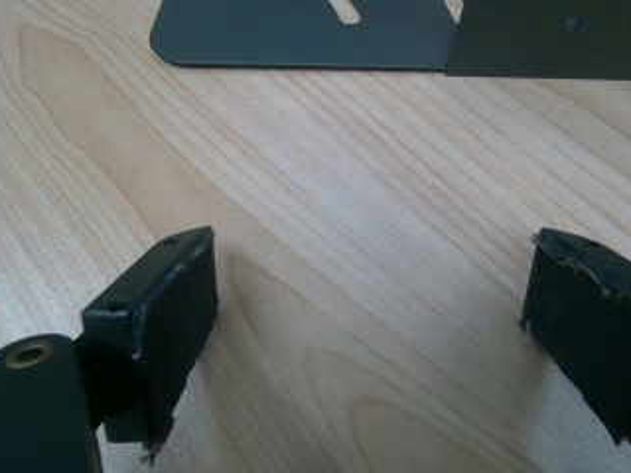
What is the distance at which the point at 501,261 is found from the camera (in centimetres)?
10.8

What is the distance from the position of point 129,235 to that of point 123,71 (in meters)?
0.065

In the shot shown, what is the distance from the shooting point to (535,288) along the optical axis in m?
0.085

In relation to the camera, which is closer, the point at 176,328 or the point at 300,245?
the point at 176,328

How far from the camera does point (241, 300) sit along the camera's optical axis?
0.347 feet

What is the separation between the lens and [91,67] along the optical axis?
0.147 meters

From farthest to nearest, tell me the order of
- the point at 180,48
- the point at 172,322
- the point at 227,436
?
the point at 180,48
the point at 227,436
the point at 172,322

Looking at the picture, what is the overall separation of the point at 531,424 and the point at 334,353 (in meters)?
0.045

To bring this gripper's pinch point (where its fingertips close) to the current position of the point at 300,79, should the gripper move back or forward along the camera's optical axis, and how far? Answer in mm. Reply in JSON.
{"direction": "forward", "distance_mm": 29}

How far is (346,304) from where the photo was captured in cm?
10.4

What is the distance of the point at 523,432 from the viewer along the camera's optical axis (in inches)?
3.52

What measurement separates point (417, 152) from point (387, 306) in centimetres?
4.9

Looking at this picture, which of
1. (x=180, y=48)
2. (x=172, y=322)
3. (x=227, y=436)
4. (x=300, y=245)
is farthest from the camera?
(x=180, y=48)

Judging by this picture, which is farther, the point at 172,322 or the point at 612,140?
the point at 612,140

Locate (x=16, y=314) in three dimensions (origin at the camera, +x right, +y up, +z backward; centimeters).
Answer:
(-7.3, -1.9, -10.6)

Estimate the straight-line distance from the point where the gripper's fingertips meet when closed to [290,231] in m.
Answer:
0.020

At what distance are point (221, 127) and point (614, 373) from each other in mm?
115

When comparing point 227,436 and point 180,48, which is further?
point 180,48

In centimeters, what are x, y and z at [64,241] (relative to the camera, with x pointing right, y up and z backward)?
(-6.7, -0.1, -11.6)

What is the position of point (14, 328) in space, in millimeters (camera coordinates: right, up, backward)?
(-72, -22, -105)

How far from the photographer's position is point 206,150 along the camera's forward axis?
0.421 ft

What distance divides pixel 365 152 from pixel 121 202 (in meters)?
0.071

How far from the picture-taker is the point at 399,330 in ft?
0.331

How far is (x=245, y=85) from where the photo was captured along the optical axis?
14.1 cm

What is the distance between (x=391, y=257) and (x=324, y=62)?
0.073 m

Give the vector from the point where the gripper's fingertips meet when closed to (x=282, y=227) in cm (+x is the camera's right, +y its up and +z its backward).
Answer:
(-2.1, 0.9, -0.3)

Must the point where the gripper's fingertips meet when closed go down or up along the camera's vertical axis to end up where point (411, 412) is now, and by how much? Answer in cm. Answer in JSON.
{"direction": "down", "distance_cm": 3.2}
